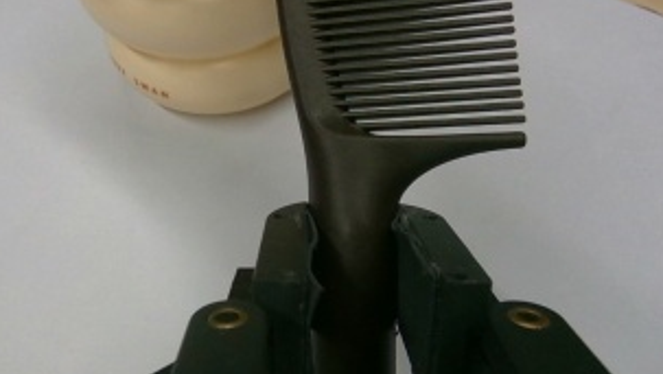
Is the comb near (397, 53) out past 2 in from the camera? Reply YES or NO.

YES

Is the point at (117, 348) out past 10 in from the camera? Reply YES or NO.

NO

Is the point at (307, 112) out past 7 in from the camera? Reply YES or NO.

NO

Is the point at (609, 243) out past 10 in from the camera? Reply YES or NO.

NO

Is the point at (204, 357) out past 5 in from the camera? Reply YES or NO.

NO

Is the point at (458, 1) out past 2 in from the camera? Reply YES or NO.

YES

